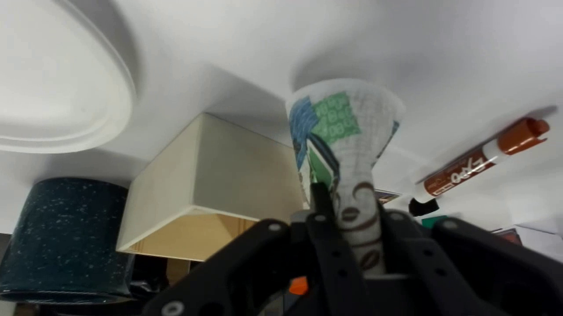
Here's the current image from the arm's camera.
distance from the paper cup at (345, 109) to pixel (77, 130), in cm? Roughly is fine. about 17 centimetres
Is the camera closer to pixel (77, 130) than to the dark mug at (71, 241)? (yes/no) yes
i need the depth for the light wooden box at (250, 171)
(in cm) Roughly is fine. about 21 centimetres
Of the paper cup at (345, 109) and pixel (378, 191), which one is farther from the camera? pixel (378, 191)
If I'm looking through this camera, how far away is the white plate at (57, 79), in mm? about 178 millimetres
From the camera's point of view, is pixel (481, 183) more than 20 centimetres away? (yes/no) yes
